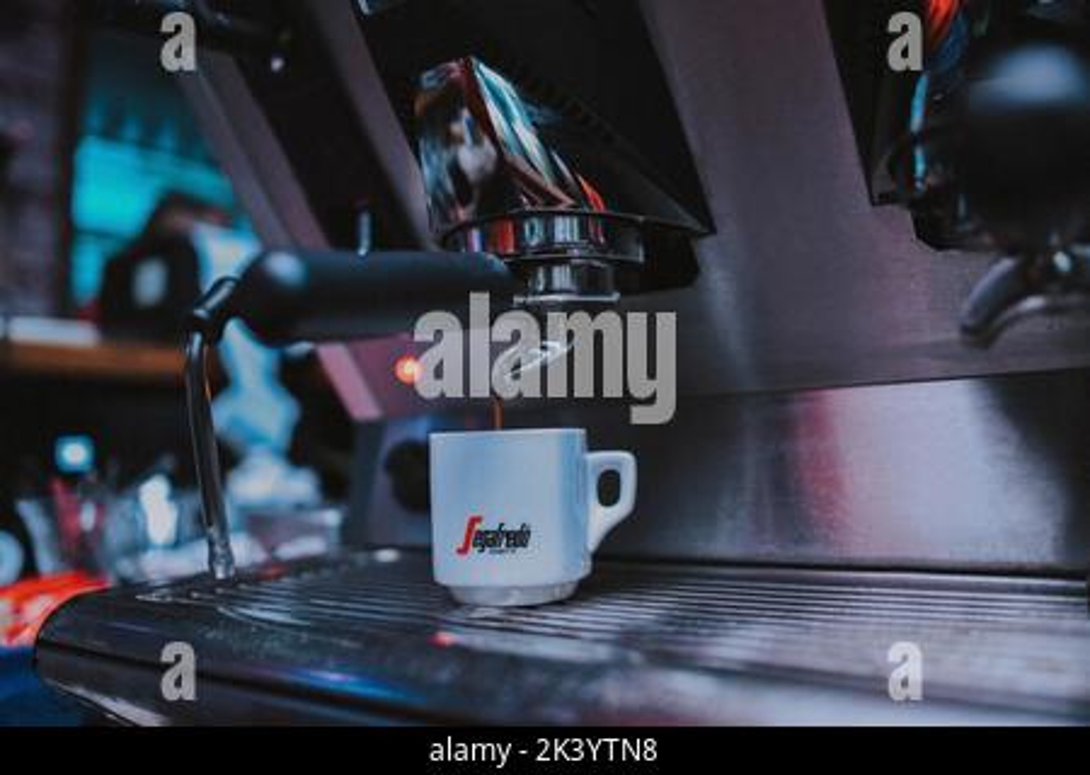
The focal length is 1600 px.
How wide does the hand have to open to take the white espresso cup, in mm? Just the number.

67

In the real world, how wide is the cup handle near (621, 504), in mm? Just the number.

18

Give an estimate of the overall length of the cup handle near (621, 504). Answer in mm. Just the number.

39

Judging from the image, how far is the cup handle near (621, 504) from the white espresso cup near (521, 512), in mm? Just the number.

55

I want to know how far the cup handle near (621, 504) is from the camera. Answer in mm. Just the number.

634

